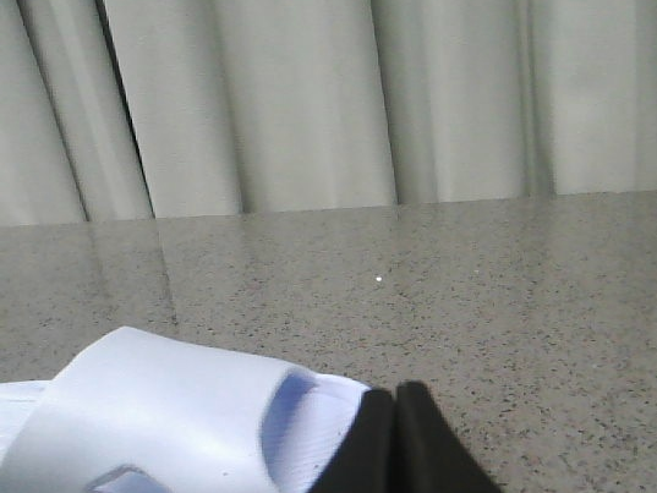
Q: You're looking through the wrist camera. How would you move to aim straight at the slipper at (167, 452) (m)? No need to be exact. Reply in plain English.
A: Translate 0.08m left and 0.06m down.
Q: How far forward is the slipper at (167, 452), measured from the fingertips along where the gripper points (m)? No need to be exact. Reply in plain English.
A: Approximately 0.07m.
